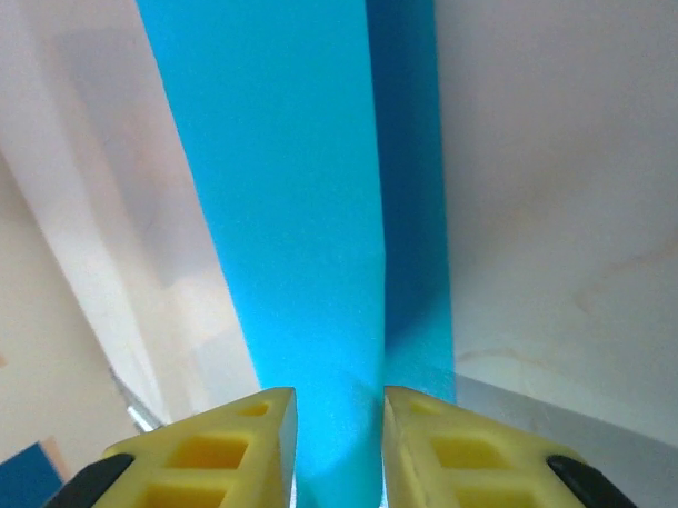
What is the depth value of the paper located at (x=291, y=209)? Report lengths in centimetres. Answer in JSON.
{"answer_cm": 12.0}
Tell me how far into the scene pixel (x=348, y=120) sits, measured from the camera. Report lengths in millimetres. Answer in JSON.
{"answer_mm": 91}
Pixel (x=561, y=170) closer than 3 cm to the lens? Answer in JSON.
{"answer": false}
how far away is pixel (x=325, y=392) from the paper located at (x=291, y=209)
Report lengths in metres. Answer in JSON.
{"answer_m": 0.063}
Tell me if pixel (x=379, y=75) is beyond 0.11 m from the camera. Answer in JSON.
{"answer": false}
